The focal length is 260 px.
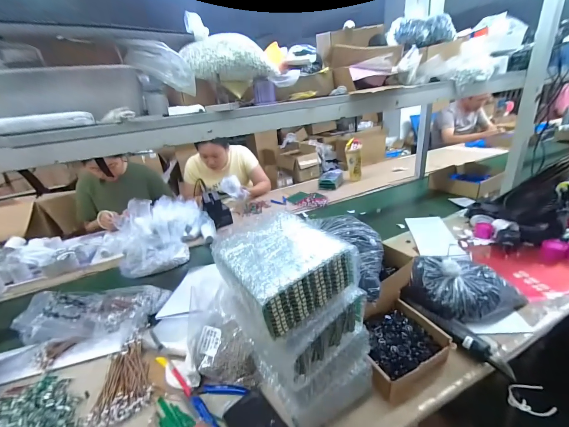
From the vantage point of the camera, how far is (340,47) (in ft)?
2.355

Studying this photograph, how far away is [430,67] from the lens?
79.5 cm

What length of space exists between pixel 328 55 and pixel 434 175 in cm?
84.3

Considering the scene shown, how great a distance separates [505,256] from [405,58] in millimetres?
665

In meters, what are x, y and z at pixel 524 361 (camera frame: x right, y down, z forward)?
(1.019, 0.629, 1.099)

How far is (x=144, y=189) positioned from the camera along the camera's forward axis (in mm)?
1410

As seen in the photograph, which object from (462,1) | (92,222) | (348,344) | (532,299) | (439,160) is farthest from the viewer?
(439,160)

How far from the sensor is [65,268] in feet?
3.054

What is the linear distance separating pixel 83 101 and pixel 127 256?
58.9 cm

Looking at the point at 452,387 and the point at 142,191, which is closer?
the point at 452,387

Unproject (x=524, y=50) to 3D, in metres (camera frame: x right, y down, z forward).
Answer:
(0.943, -0.640, 1.017)

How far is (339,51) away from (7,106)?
763mm

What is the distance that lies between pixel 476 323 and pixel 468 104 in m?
2.230

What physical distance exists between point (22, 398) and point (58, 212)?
102.0 centimetres

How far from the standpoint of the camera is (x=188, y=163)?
1471 millimetres

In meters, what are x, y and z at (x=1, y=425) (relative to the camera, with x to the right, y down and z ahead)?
(-0.505, 0.376, 0.460)

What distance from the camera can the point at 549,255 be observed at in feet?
2.357

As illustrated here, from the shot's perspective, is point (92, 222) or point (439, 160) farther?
point (439, 160)

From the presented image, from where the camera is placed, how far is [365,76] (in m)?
0.724

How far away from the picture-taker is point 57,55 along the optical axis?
607mm

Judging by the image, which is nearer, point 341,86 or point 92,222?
point 341,86

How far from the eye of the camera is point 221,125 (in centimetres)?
58.4

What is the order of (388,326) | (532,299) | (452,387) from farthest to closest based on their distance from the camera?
(532,299) > (388,326) > (452,387)
